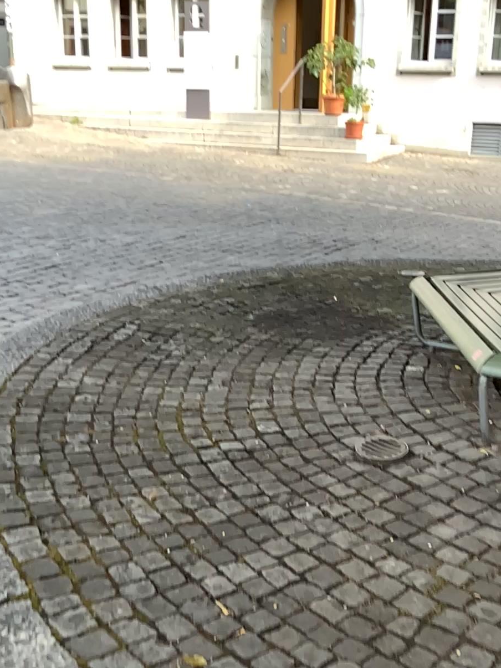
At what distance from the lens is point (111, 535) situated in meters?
2.62

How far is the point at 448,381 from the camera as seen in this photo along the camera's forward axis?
403 cm

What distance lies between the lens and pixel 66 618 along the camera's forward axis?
2.18 meters

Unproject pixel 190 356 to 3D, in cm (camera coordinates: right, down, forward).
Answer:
(-29, 11, 437)

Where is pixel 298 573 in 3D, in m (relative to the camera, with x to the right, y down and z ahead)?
(0.14, 0.68, 2.46)

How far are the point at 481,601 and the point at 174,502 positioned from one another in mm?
1046

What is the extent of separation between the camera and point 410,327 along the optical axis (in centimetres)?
494

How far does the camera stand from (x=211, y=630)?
2172 mm

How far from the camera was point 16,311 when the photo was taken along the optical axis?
4951mm

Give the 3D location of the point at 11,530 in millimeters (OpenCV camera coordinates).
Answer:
(-705, 585, 2604)

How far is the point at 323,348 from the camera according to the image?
457cm

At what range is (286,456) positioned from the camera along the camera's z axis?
3.25 metres

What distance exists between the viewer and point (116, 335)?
4623 mm
